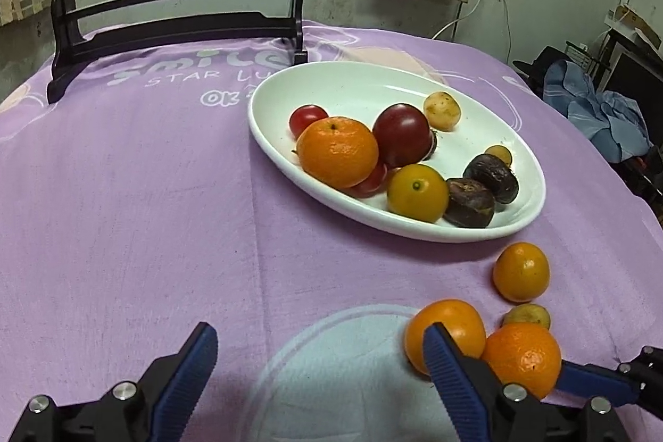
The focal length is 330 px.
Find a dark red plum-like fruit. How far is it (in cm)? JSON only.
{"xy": [403, 134], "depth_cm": 18.1}
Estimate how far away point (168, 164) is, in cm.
22.2
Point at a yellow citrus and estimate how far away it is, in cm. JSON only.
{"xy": [417, 191], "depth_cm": 17.4}
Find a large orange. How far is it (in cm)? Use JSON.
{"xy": [523, 358], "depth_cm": 11.7}
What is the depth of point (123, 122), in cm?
25.5
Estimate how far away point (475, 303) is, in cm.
17.9
